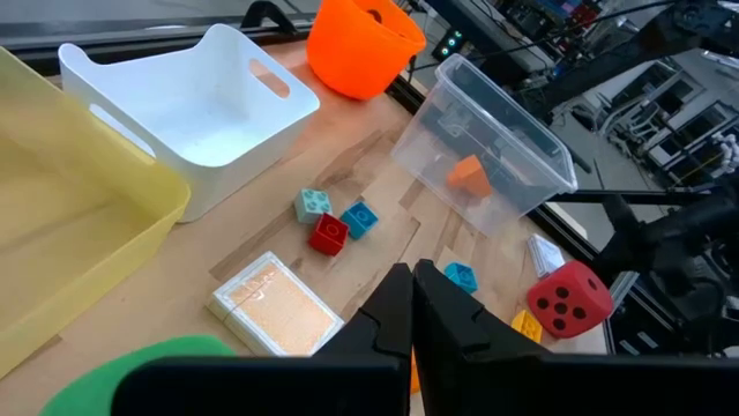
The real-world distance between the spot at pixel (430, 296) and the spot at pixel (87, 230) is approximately 288 mm.
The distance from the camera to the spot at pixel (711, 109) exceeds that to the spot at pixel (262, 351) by 4034 mm.
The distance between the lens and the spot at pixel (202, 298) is 285 mm.
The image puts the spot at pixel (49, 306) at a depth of 187 mm.
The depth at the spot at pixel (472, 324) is 68 mm.
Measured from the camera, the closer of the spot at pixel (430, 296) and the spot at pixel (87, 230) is the spot at pixel (430, 296).
